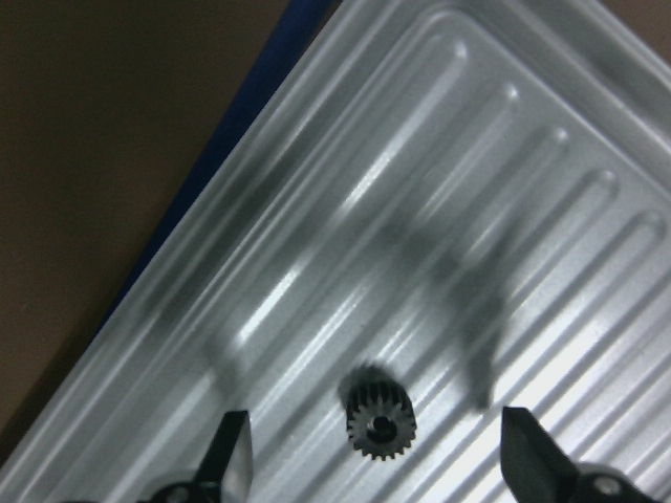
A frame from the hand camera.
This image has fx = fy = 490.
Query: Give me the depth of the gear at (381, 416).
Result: 152 millimeters
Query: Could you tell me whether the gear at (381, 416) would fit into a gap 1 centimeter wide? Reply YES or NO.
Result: NO
